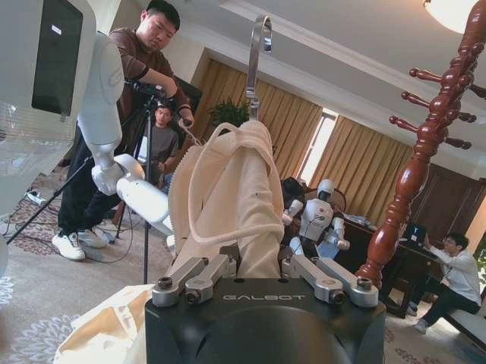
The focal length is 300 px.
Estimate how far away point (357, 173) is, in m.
5.454
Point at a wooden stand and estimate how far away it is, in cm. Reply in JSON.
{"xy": [458, 79], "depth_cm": 90.6}
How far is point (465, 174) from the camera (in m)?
4.703
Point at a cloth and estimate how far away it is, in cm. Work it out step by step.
Pixel: (449, 299)
Edges: (432, 324), (452, 289)
Size in the image = sqrt((452 - 432)^2 + (324 - 289)^2) = 40 px
True size: about 44.1 cm
Depth = focal length * true size / size in the image = 300 * 44.1 / 40 = 330.8 cm
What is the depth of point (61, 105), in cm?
40.5
